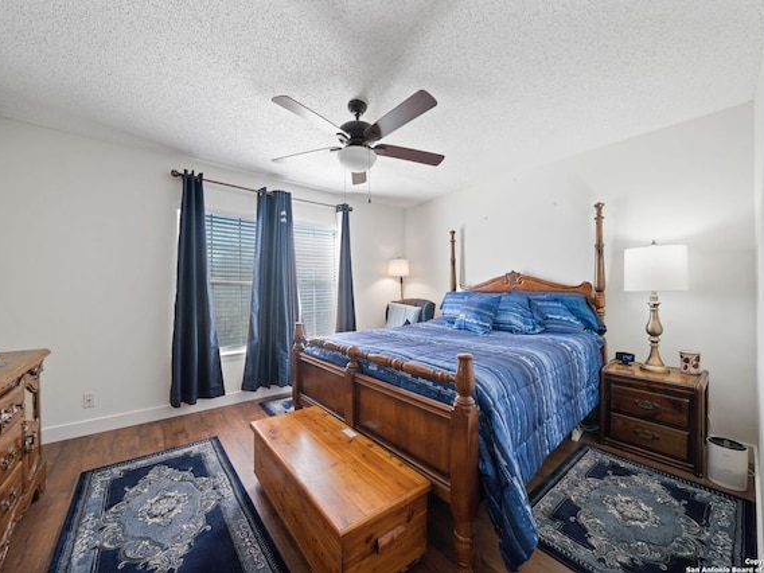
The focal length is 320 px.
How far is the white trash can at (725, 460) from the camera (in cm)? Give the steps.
Endpoints: (728, 438), (728, 489)
Actual size ≈ 31.1 cm
Apparent size = 489 − 438 = 51 px
Depth = focal length × actual size / apparent size = 320 × 31.1 / 51 = 195.1 cm
